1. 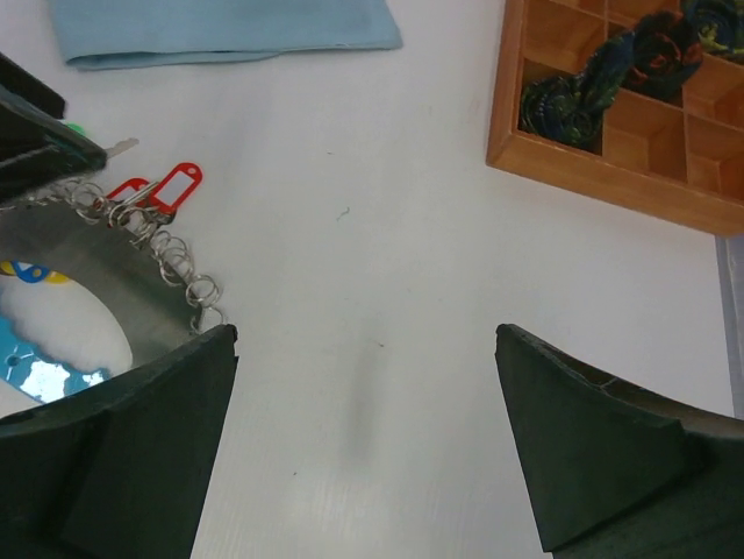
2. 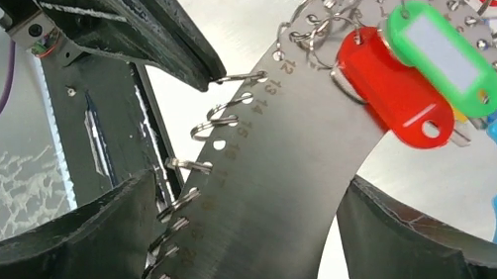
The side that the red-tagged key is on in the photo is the right.
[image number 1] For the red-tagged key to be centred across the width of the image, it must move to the right.
